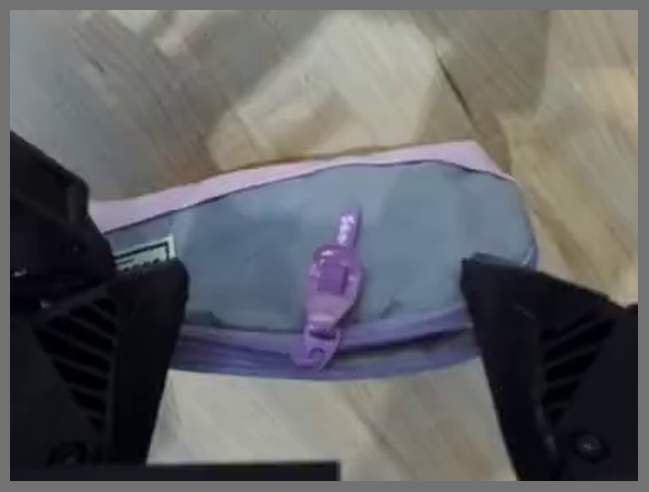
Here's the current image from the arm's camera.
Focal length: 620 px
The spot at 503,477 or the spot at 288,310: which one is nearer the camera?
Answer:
The spot at 288,310, it seems.
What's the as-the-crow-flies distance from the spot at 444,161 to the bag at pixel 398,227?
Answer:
Estimated: 0.049 m.
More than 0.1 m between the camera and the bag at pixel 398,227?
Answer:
Yes.
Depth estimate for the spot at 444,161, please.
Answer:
Depth: 0.264 m.
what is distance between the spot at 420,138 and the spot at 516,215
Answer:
Estimated: 0.066 m.
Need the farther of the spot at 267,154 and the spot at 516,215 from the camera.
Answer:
The spot at 267,154 is the farther one.
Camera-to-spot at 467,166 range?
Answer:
Approximately 0.261 m.
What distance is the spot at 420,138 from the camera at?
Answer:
Somewhere near 0.285 m.
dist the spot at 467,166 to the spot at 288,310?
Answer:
Close to 0.101 m.
